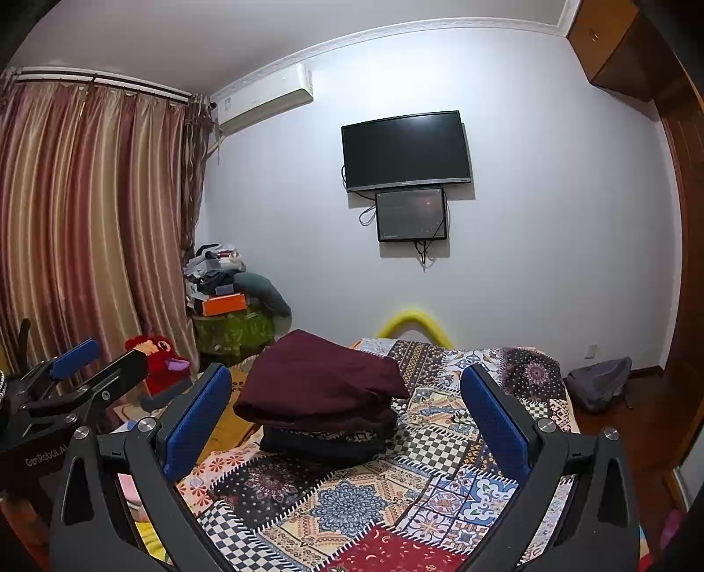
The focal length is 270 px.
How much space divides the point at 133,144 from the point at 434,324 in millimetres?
2414

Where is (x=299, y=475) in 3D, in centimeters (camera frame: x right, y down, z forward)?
(-8.9, 36.7, 45.0)

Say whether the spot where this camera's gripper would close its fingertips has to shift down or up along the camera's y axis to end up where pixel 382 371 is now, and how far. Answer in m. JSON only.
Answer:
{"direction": "down", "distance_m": 0.098}

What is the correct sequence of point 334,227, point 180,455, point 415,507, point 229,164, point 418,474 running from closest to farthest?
1. point 180,455
2. point 415,507
3. point 418,474
4. point 334,227
5. point 229,164

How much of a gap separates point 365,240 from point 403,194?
0.375 m

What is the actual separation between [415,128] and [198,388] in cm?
162.4

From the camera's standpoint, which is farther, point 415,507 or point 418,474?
point 418,474

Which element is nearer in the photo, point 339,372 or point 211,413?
point 211,413

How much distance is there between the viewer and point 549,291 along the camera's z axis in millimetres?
1250

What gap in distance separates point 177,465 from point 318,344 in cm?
55.0

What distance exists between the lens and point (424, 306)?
61.83 inches

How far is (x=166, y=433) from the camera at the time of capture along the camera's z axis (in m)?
0.068

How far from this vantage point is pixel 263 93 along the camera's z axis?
153.6 centimetres

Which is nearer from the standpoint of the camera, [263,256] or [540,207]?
[540,207]

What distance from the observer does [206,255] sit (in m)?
1.798

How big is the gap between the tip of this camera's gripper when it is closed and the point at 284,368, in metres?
0.382

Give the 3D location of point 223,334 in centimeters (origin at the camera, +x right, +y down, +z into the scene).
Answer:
(-78.2, 27.4, 162.8)

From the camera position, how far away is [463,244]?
1.408 metres

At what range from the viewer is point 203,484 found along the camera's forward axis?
39.9cm

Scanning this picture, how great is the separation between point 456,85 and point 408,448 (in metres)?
1.823

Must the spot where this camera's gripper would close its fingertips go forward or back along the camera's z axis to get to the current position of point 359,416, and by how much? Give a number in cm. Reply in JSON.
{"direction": "forward", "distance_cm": 29.0}

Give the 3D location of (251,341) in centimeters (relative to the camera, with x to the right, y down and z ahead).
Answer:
(-62.3, 33.2, 174.0)

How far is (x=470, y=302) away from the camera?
1457mm

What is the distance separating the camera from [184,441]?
2.87 inches

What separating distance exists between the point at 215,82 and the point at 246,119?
0.581m

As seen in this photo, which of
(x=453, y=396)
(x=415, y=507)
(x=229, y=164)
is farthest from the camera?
(x=229, y=164)

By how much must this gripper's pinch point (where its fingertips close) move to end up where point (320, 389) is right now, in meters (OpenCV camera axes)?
(-0.040, 0.124, 0.300)
